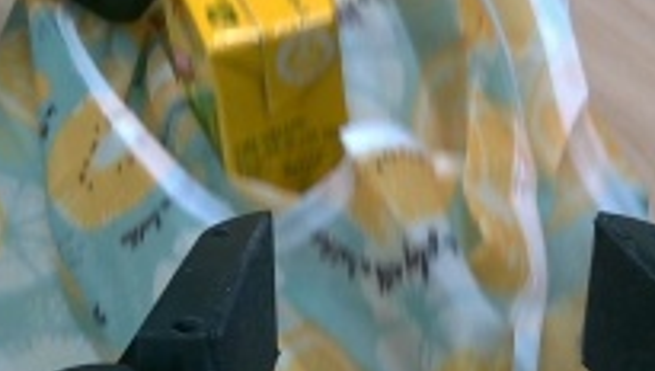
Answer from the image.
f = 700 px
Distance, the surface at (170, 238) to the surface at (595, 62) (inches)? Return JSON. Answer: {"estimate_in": 9.0}
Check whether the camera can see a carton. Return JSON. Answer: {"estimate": true}
